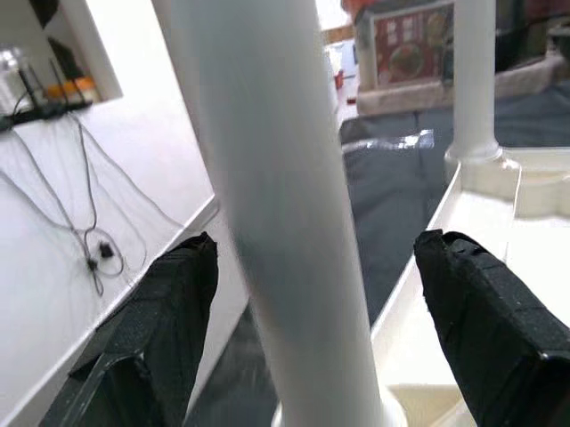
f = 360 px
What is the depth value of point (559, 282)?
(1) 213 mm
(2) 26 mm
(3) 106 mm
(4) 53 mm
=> (1) 213 mm
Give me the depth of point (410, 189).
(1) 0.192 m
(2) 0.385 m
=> (2) 0.385 m
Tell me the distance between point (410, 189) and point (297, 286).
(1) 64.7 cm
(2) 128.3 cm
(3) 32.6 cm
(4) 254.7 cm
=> (3) 32.6 cm
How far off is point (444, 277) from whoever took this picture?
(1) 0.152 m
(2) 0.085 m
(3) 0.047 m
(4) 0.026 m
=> (2) 0.085 m
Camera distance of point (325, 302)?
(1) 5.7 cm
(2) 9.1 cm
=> (2) 9.1 cm
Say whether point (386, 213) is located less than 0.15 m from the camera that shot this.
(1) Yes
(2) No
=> (2) No
